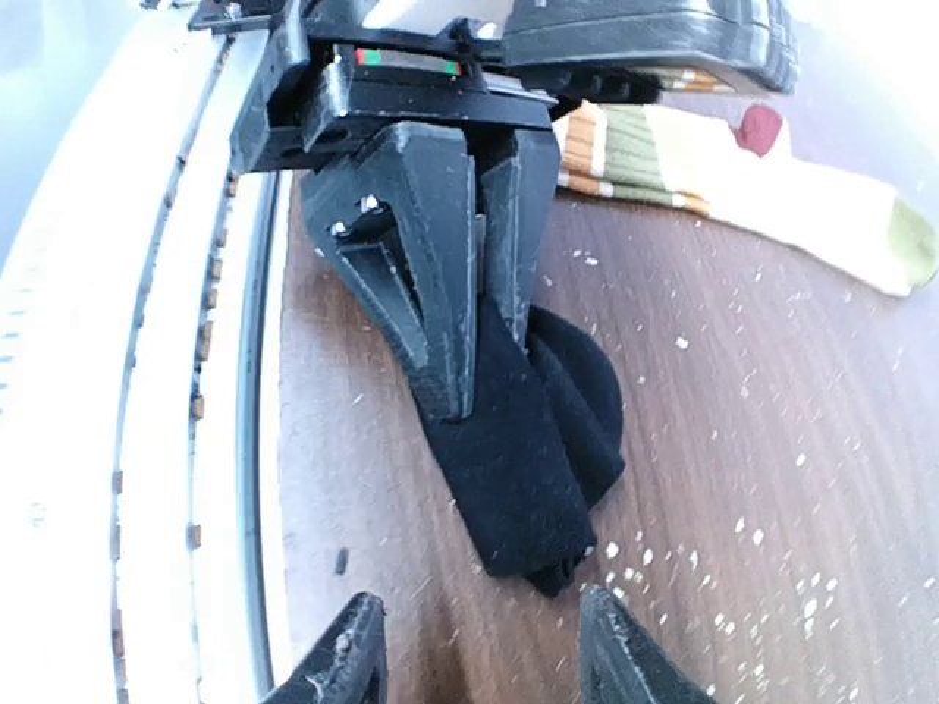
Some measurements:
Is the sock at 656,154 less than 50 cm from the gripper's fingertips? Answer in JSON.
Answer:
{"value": true}
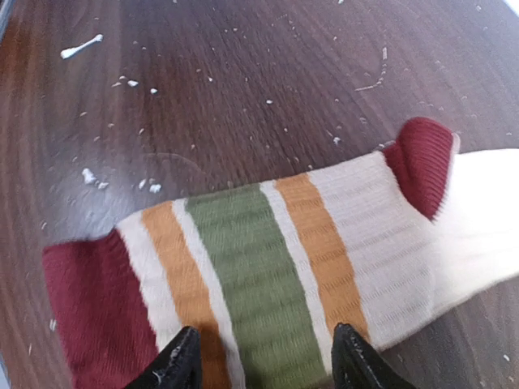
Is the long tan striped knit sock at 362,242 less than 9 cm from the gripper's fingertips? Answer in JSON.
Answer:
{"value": true}
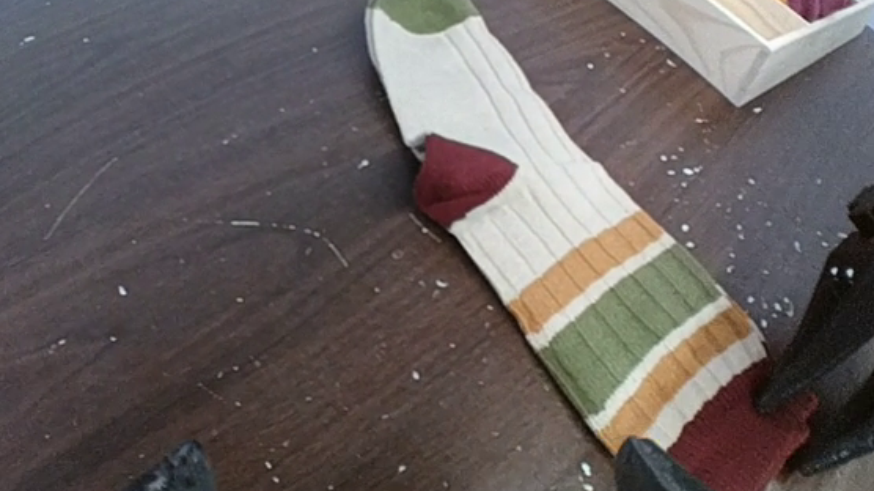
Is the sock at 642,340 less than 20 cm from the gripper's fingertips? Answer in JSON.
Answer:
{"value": true}
